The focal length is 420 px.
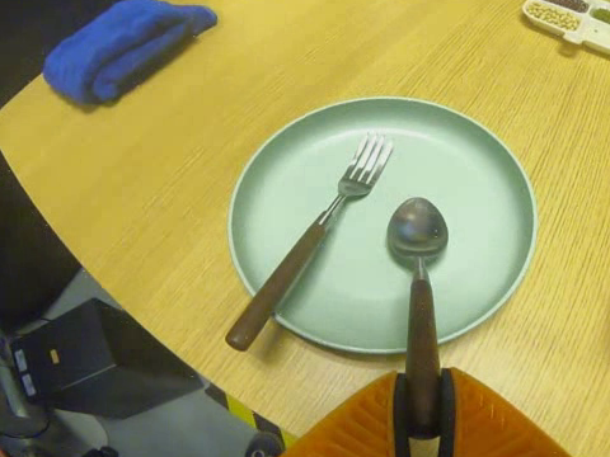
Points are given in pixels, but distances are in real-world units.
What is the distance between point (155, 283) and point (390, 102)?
0.234 metres

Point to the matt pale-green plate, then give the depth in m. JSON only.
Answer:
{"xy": [470, 159], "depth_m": 0.282}

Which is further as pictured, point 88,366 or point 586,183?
point 88,366

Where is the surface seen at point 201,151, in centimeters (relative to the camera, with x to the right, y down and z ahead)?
(-9.2, -7.3, 34.9)

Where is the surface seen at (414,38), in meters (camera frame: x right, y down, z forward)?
(0.108, -0.237, 0.397)

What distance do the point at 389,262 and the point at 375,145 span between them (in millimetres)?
107

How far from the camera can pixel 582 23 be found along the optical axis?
1.178 ft

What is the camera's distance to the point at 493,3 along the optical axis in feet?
1.411

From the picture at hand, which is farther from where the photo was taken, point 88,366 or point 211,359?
point 88,366

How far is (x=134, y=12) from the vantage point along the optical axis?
1.364 feet

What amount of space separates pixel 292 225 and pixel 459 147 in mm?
138

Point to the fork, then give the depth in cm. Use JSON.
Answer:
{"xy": [318, 235], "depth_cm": 25.6}

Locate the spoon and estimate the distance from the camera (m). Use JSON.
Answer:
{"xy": [418, 248], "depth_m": 0.241}

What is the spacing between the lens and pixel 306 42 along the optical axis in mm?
420

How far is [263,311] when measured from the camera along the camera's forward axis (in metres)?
0.217

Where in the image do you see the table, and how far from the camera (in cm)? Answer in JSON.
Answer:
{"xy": [585, 121], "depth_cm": 29.5}

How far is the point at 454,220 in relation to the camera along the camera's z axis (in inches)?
10.42

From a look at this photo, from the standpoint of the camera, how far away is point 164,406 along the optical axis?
99.2cm

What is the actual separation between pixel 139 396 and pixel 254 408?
2.652 feet

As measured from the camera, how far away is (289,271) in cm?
23.6

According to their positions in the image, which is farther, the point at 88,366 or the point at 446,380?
the point at 88,366
